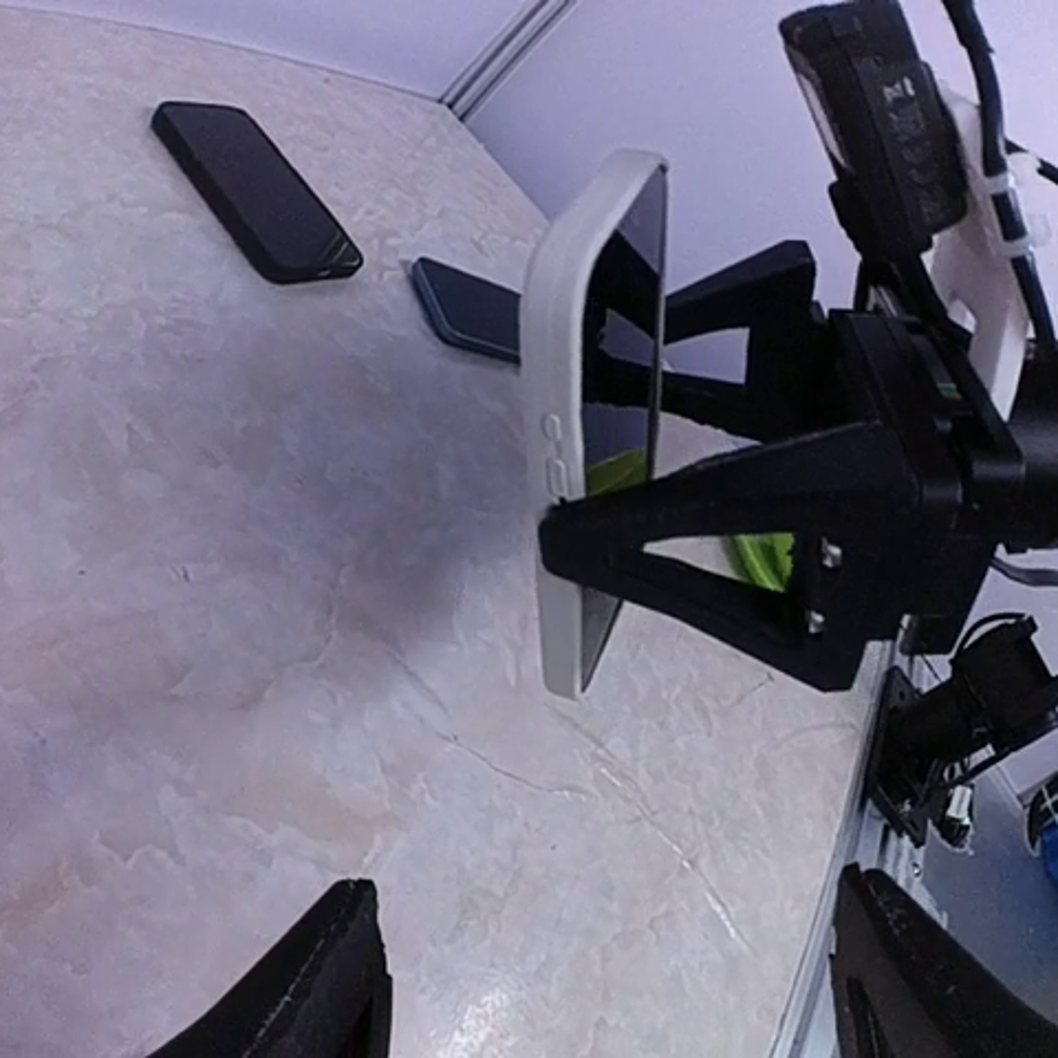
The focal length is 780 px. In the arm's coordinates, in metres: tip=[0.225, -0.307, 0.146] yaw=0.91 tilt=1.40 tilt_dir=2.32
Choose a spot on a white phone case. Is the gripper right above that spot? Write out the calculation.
White phone case: pixel (558, 378)
Where the gripper would land: (245, 1034)
Gap right in the image ≈ -0.027 m, ignoring height (the point only appears right of the landing spot because of the viewpoint)
Gap up in the image ≈ 0.088 m
Image right, in the arm's axes = (cos(yaw), sin(yaw)) = (cos(0.91), sin(0.91)) = (0.614, 0.790)
Image up, in the arm's axes = (-sin(yaw), cos(yaw)) = (-0.790, 0.614)
Move = gap right * image right + gap up * image up = -0.027 * (0.614, 0.790) + 0.088 * (-0.790, 0.614) = (-0.086, 0.033) m
Target = tip + move = (0.225, -0.307) + (-0.086, 0.033) = (0.139, -0.274) m
Distance to move = sqrt((-0.086)^2 + 0.033^2) = 0.092 m
Lined up (within 0.02 m)? 0.092 >= 0.02, so no
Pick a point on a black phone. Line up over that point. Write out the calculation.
Black phone: pixel (640, 309)
Where the gripper would land: (245, 1034)
Gap right in the image ≈ -0.003 m
Gap up in the image ≈ 0.154 m
Image right, in the arm's axes = (cos(yaw), sin(yaw)) = (cos(0.91), sin(0.91)) = (0.614, 0.790)
Image up, in the arm's axes = (-sin(yaw), cos(yaw)) = (-0.790, 0.614)
Move = gap right * image right + gap up * image up = -0.003 * (0.614, 0.790) + 0.154 * (-0.790, 0.614) = (-0.124, 0.092) m
Target = tip + move = (0.225, -0.307) + (-0.124, 0.092) = (0.101, -0.215) m
Distance to move = sqrt((-0.124)^2 + 0.092^2) = 0.154 m
Lined up before the move (within 0.02 m)? 0.154 >= 0.02, so no
